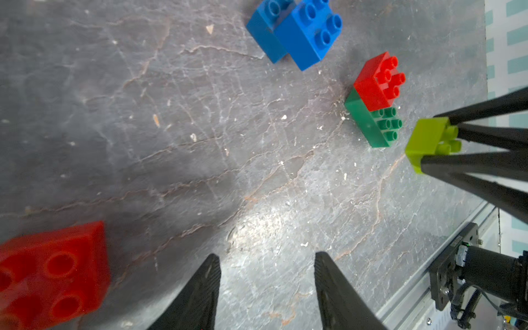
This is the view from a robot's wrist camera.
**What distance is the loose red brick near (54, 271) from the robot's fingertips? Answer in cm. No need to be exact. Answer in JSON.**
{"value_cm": 9}

